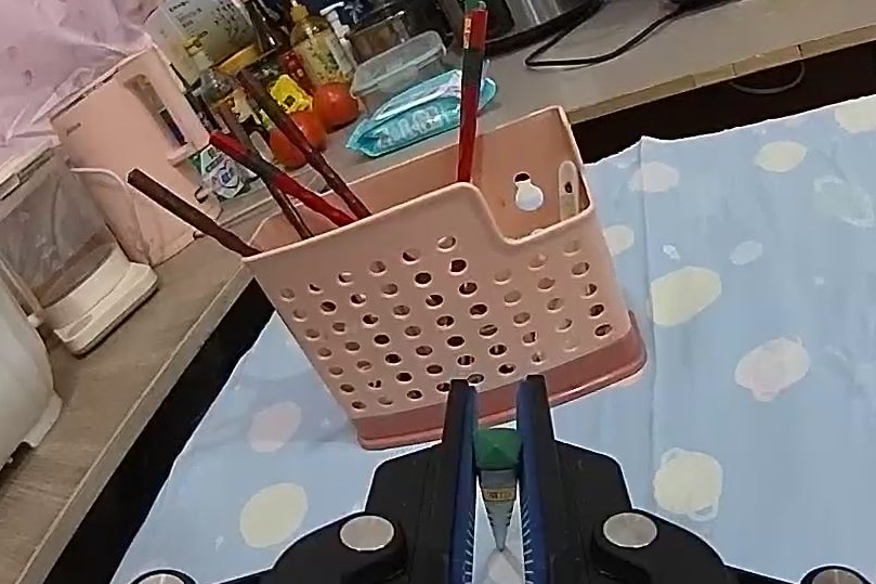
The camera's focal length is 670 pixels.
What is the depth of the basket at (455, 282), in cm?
37.1
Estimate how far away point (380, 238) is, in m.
0.326
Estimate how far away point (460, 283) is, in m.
0.339
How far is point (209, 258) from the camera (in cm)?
71.2
